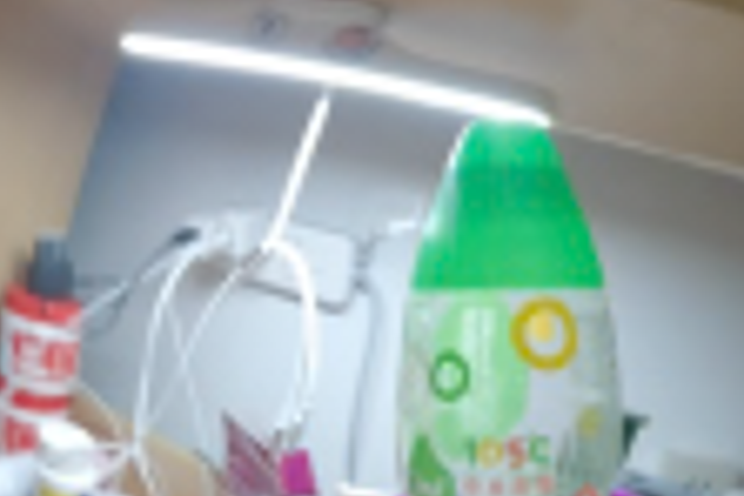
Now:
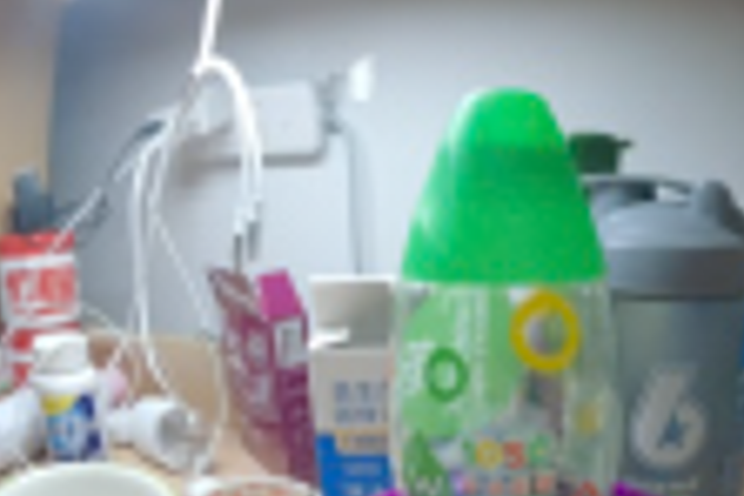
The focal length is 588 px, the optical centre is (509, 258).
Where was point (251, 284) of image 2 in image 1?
[274, 457]
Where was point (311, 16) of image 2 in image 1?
[366, 168]
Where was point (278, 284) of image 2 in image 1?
[298, 464]
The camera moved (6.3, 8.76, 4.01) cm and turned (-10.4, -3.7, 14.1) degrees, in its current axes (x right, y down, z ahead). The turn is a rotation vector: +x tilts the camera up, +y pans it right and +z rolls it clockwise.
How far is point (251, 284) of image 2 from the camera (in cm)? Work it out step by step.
Same point in image 1: (274, 457)
Lens distortion: too large to triangulate
Depth ≈ 36.5 cm
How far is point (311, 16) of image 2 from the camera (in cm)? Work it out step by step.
Same point in image 1: (366, 168)
Lens distortion: too large to triangulate
Depth ≈ 56.9 cm
